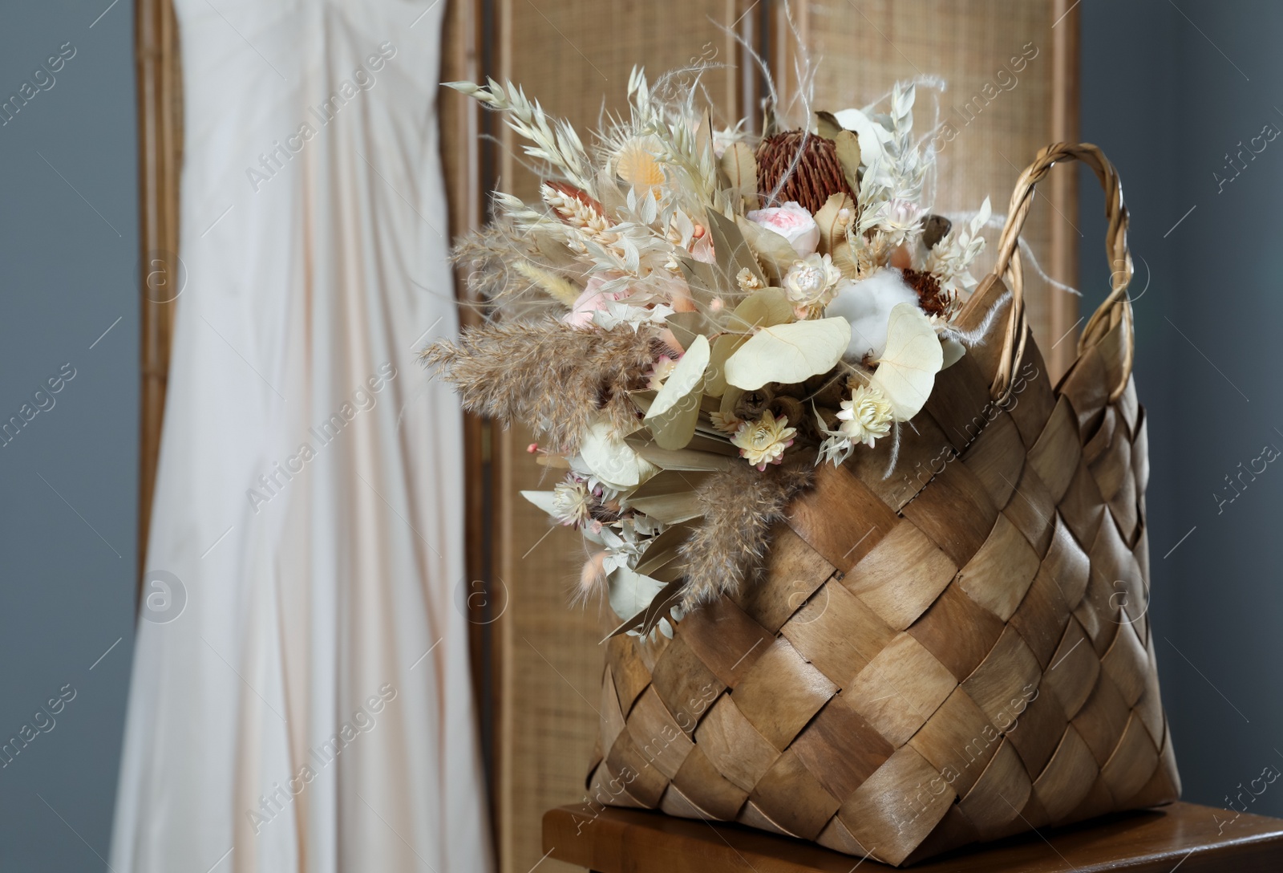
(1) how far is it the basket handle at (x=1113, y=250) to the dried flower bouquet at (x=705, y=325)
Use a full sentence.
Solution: Going straight from the basket handle at (x=1113, y=250) to the dried flower bouquet at (x=705, y=325) covers 26.4 centimetres.
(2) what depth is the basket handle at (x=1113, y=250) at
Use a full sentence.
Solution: Looking through the camera, the basket handle at (x=1113, y=250) is about 89.3 centimetres away.
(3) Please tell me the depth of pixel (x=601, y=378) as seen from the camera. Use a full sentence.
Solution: The distance from the camera to pixel (x=601, y=378) is 79.0 centimetres.
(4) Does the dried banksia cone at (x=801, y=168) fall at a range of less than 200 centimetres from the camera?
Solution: Yes
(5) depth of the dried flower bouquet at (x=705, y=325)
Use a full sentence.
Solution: The distance from the camera to the dried flower bouquet at (x=705, y=325) comes out to 79.4 centimetres.
